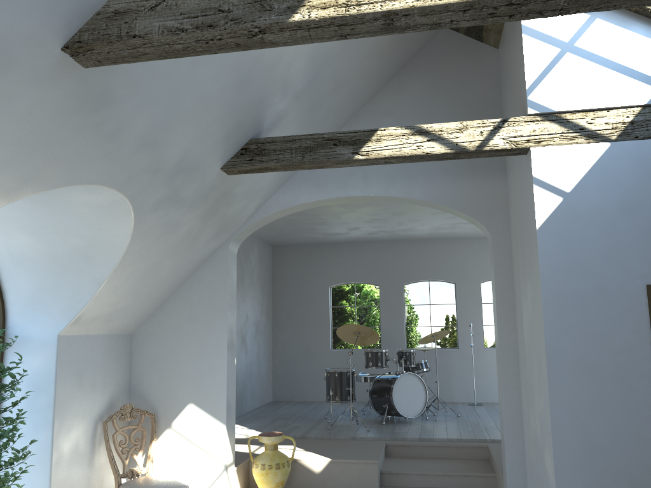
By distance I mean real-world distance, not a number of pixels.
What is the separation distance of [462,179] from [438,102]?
808mm

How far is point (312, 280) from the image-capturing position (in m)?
10.8

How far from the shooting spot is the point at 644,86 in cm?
395

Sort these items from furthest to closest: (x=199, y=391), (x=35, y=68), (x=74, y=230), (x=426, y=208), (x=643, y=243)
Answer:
(x=426, y=208)
(x=199, y=391)
(x=74, y=230)
(x=643, y=243)
(x=35, y=68)

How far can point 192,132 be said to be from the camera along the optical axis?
3.81 meters

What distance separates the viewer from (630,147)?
391 centimetres

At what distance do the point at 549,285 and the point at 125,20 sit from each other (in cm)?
307

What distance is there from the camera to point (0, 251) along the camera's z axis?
14.9 ft

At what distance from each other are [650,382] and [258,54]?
3.34 metres

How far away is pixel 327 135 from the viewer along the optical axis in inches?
171

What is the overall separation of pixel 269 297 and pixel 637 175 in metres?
7.69

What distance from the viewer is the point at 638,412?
12.0ft

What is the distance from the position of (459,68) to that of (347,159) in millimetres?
1997

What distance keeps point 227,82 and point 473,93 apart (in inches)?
109

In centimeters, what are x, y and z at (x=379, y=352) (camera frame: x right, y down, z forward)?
(77, 155, 805)

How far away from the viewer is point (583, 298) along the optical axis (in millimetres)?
3826

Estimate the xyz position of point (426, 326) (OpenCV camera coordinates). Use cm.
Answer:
(185, 152, 1036)

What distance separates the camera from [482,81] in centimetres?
547

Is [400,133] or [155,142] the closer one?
[155,142]

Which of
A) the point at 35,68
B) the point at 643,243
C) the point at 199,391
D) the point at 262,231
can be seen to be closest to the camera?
the point at 35,68

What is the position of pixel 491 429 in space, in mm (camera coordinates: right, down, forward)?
(2140, 2393, 7256)

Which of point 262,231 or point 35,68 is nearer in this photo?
point 35,68
